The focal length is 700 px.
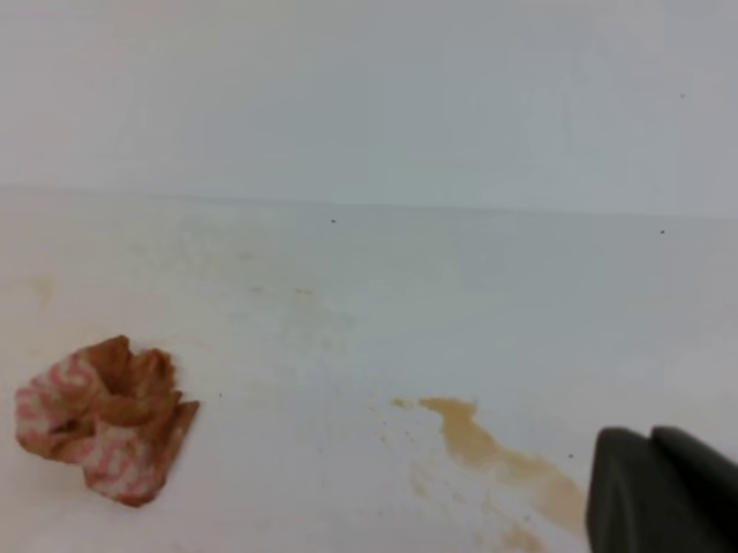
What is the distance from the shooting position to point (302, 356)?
0.50m

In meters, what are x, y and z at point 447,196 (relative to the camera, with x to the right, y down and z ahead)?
(0.087, -0.096, 0.671)

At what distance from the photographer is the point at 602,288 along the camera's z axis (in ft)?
1.91

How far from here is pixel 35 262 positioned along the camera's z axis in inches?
22.82

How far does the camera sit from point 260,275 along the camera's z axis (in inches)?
22.71

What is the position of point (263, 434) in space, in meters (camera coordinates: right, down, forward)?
(-0.059, 0.088, 0.445)

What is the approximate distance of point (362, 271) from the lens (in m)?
0.59

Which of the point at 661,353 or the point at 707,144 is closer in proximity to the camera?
the point at 661,353

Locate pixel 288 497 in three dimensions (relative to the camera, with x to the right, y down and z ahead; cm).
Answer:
(-3.9, 11.7, 41.0)

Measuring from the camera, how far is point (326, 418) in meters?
0.46

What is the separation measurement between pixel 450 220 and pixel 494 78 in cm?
12.9

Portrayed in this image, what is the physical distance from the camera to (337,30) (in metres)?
0.59

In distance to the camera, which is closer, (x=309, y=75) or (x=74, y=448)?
(x=74, y=448)

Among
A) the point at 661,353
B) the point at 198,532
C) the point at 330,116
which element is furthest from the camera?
the point at 330,116

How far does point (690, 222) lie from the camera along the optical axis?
2.186ft

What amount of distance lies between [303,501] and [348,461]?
0.04 meters

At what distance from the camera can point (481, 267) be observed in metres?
0.60

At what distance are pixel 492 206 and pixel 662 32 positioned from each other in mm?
201

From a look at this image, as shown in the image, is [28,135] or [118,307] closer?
[118,307]

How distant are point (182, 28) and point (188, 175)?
13.4 centimetres

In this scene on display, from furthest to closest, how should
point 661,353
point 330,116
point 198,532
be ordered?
1. point 330,116
2. point 661,353
3. point 198,532

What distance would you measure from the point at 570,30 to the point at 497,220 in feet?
0.56

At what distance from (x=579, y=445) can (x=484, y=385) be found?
0.239ft
